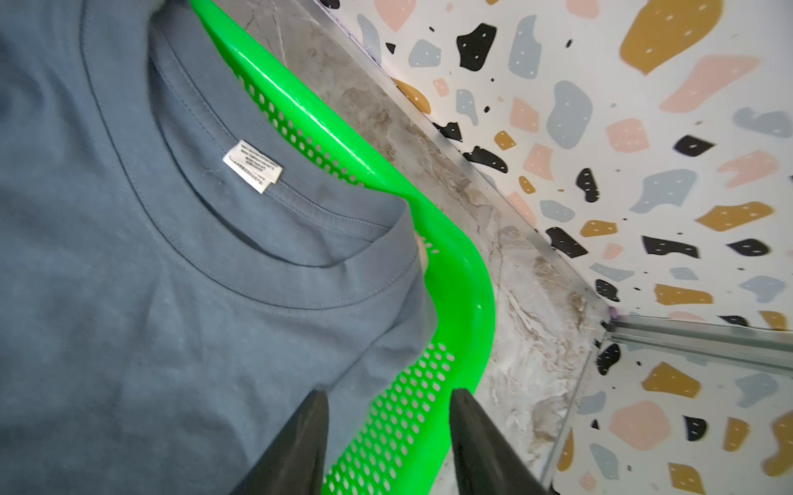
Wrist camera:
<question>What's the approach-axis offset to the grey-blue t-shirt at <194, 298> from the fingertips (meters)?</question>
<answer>0.056 meters ahead.</answer>
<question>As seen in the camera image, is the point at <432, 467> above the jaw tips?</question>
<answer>No.</answer>
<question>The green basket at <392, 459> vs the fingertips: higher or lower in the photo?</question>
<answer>In the photo, the green basket at <392, 459> appears lower than the fingertips.</answer>
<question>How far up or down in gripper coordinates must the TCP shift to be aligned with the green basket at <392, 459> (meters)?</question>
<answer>Shift 0.104 meters down.</answer>
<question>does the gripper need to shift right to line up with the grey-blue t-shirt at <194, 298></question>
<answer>No</answer>
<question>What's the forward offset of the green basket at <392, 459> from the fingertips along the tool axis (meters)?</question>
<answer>0.039 meters in the pointing direction.</answer>
